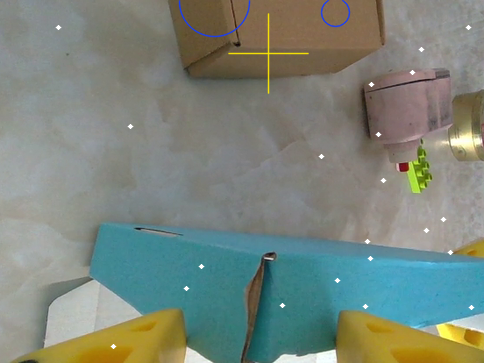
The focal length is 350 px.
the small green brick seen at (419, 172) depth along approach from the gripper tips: 29.8 centimetres
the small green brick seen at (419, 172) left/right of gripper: Right
